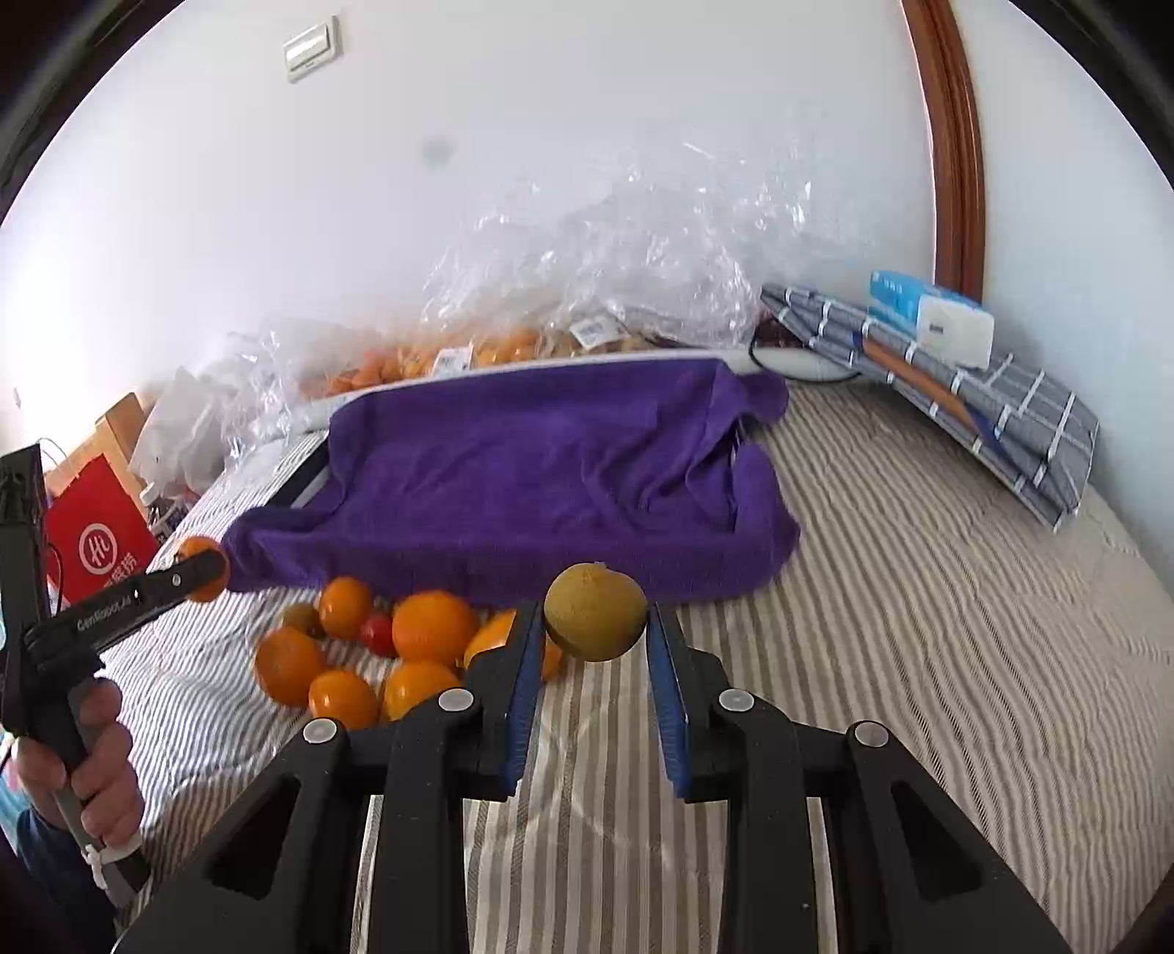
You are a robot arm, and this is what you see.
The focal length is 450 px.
The yellow-green fruit at (596, 610): how wide? In centimetres, please.
2.6 cm
depth from camera for the striped bedcover at (931, 604)
In centimetres, please.
17.5 cm
